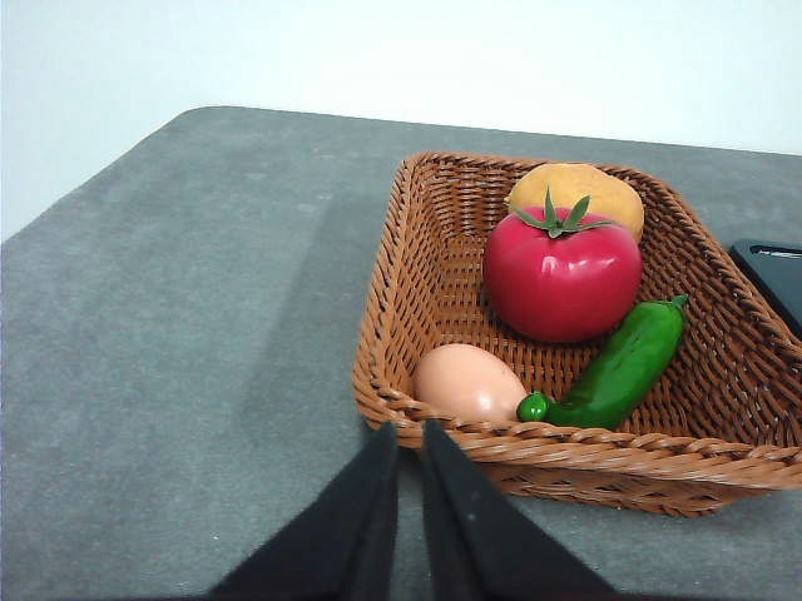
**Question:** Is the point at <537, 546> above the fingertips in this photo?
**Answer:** no

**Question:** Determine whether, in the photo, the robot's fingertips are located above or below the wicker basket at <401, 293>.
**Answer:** below

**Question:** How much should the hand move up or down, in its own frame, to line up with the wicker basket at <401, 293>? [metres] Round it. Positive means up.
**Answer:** -0.03

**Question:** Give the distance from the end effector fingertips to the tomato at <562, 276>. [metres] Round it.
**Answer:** 0.20

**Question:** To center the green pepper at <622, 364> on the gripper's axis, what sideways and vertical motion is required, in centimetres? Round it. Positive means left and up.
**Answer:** [-10, -6]

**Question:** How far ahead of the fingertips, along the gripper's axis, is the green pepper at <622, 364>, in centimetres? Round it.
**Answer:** 15

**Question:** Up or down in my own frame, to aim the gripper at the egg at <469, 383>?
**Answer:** down

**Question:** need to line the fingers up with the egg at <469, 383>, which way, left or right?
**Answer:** right

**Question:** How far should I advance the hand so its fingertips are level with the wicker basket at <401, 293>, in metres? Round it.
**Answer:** 0.17

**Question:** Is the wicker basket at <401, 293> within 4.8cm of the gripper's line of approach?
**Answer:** yes

